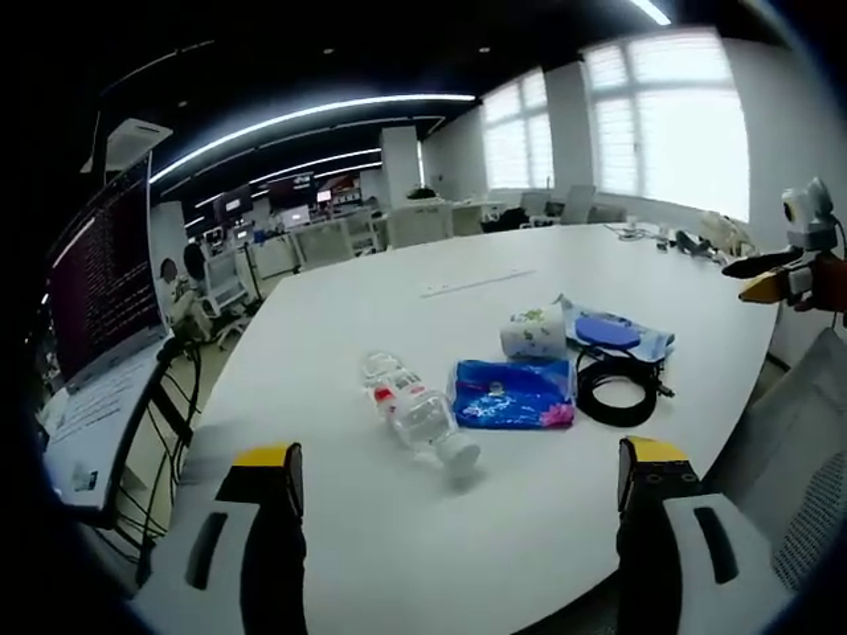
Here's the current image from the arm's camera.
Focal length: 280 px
> Along its longest axis, how long is the blue packet at 512,392?
Approximately 13.3 centimetres.
> The white table at 530,529 or the tipped paper cup at 535,332: which one is nearer the camera?
The white table.
> Depth reading at the blue packet at 512,392?
Approximately 29.9 centimetres.
> What's the z-distance of the blue lid at 616,331 from the camera?
Approximately 37.6 centimetres.
